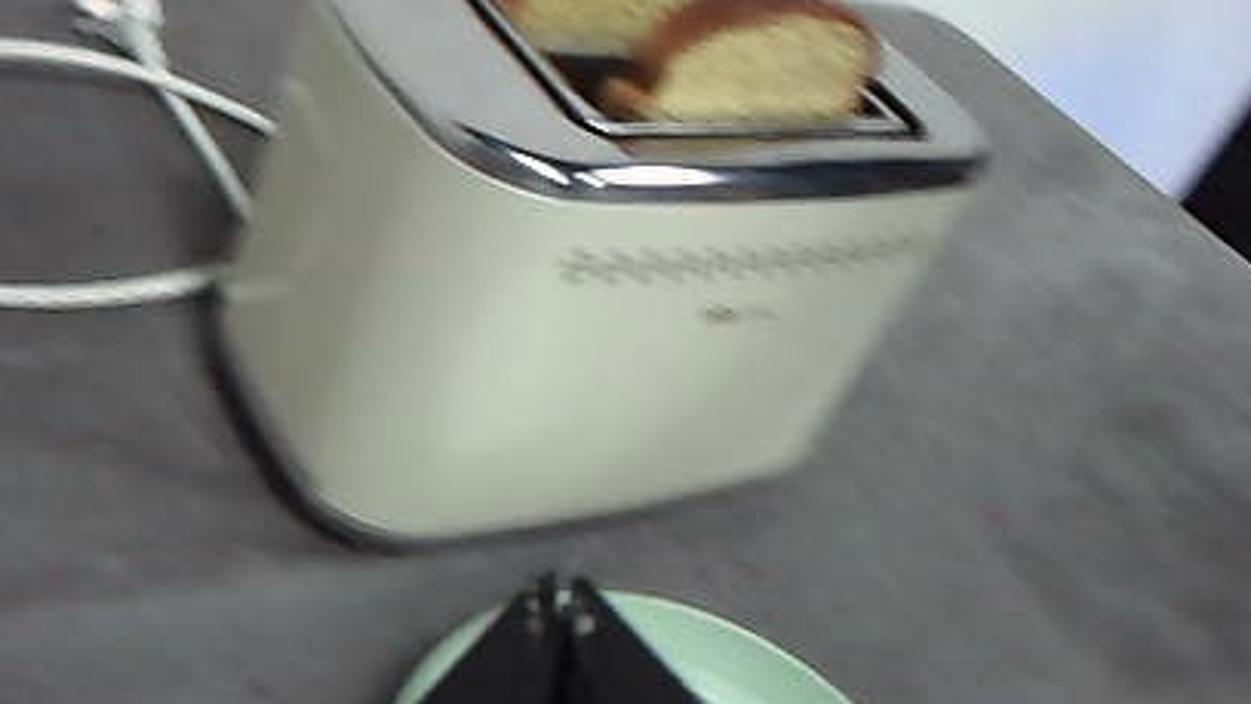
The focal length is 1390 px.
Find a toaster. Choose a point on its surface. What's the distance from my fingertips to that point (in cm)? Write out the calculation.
Where the fingertips would meet: at (555, 624), depth ≈ 13.3 cm
Toaster: at (517, 308), depth ≈ 42.9 cm
Ahead = object depth - fingertip depth = 42.9 - 13.3 = 29.6 cm
Right of the fingertips ≈ -1.2 cm
Down from the fingertips ≈ -3.7 cm
Total distance = sqrt(ahead^2 + right^2 + down^2) = sqrt(29.6^2 + (-1.2)^2 + (-3.7)^2) = 29.9 cm
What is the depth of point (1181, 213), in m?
1.056
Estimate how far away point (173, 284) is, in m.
0.579
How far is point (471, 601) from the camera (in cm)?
50.6
